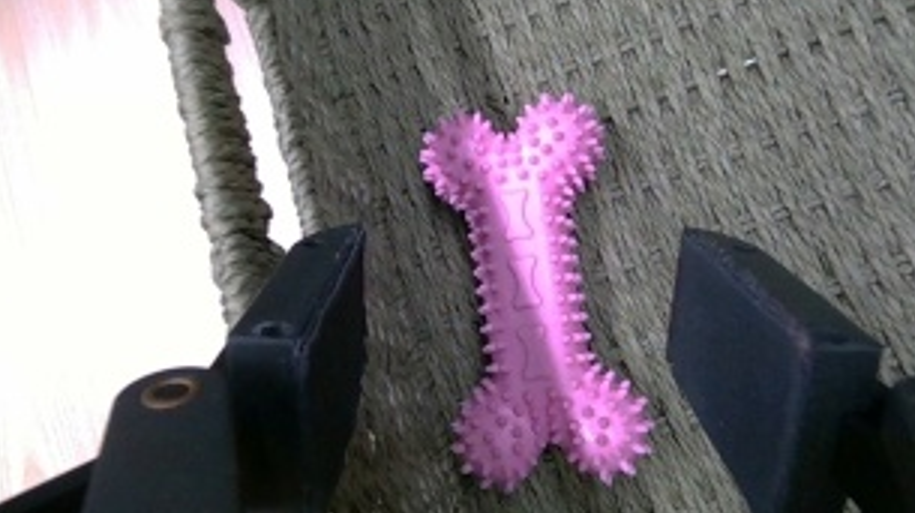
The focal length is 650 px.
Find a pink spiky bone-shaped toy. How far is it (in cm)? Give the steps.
Location: (511, 178)
Opposite edges: (516, 124), (552, 443)
Apparent size = sqrt((552 - 516)**2 + (443 - 124)**2) = 321 px
Physical size ~ 9.5 cm
Distance = focal length * physical size / apparent size = 650 * 9.5 / 321 = 19.2 cm
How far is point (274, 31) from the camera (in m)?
0.18
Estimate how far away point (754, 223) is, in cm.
20.7
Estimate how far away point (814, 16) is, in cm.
21.4
